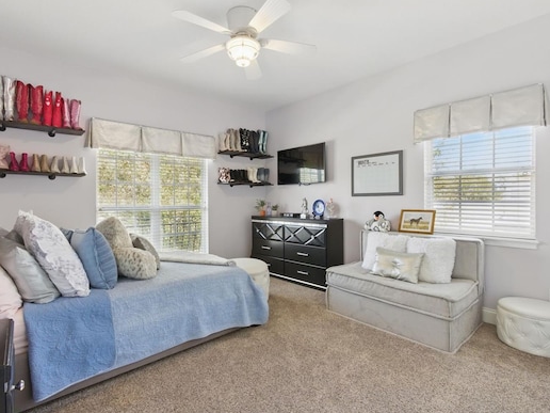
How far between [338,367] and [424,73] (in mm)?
3167

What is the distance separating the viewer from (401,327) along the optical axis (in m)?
2.70

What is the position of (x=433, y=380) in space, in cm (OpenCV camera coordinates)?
(104, 115, 208)

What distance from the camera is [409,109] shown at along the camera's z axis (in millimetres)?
3588

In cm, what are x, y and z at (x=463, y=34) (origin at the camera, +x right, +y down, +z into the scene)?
(182, -166, 297)

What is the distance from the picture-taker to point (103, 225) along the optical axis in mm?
2519

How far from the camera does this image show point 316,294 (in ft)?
12.8

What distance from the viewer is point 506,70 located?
2.91 m

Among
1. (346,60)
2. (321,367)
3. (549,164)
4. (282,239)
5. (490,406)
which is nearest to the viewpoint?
(490,406)

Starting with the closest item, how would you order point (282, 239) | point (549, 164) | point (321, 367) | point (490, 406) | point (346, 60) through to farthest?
point (490, 406)
point (321, 367)
point (549, 164)
point (346, 60)
point (282, 239)

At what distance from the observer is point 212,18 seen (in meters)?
2.61

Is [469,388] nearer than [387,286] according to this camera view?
Yes

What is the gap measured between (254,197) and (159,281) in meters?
3.12

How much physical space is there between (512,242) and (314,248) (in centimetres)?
209

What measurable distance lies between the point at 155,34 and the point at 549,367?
419cm

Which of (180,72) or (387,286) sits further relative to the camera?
(180,72)

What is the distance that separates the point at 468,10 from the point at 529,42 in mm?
711

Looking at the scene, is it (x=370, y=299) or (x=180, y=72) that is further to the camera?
(x=180, y=72)

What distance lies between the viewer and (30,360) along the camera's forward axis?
1625 mm

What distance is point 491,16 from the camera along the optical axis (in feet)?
8.75

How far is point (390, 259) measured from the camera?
298 centimetres

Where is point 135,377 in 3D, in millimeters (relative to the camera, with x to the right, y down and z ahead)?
(-948, 1157, 2056)

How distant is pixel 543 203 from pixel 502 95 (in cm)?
104
